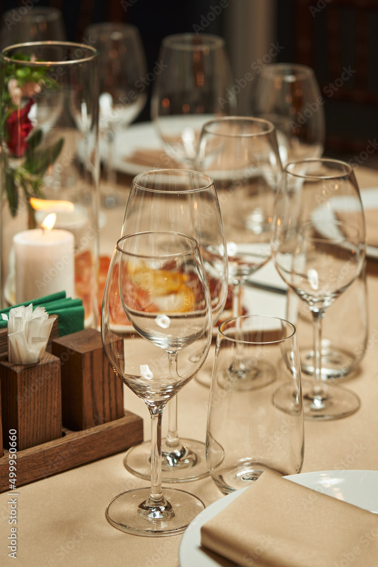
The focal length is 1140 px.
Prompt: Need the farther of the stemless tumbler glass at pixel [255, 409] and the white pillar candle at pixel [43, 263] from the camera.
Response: white pillar candle

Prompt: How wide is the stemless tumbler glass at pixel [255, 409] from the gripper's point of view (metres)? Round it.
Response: 0.06

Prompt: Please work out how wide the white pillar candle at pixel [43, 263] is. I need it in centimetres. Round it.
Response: 6

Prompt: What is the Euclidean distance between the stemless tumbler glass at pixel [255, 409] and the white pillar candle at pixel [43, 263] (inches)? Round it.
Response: 11

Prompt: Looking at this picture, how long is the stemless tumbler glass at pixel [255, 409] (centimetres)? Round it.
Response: 12

